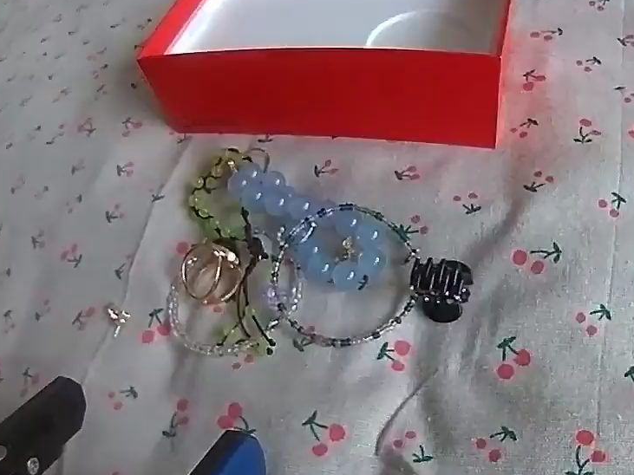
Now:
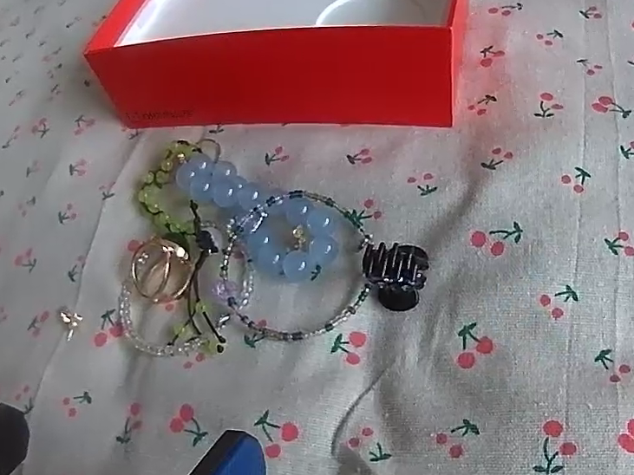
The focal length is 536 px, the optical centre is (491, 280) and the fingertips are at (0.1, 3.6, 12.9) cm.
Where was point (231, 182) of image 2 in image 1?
[282, 192]
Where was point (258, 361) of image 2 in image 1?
[307, 365]
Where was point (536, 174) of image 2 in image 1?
[575, 198]
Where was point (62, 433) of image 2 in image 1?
[106, 426]
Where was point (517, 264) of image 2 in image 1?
[555, 283]
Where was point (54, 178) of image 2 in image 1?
[101, 177]
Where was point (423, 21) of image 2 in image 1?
[471, 46]
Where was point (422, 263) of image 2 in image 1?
[467, 279]
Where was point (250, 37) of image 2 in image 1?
[301, 54]
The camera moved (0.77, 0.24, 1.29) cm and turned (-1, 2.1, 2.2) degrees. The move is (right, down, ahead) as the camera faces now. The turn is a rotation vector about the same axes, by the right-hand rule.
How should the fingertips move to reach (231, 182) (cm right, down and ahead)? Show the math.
In image 1: (282, 192)
Lens distortion: too large to triangulate
Depth ≈ 20.3 cm
Right of the camera ≈ -10.9 cm
Down from the camera ≈ -4.1 cm
From the fingertips = (right, down, depth) - fingertips = (-10.9, -4.1, 20.3) - (0.1, 3.6, 12.9) = (-11.0, -7.7, 7.4) cm
Between the fingers? no
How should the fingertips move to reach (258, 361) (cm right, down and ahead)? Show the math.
In image 1: (307, 365)
Lens distortion: too large to triangulate
Depth ≈ 17.8 cm
Right of the camera ≈ -8.3 cm
Down from the camera ≈ 2.9 cm
From the fingertips = (right, down, depth) - fingertips = (-8.3, 2.9, 17.8) - (0.1, 3.6, 12.9) = (-8.4, -0.7, 4.9) cm
Between the fingers? no
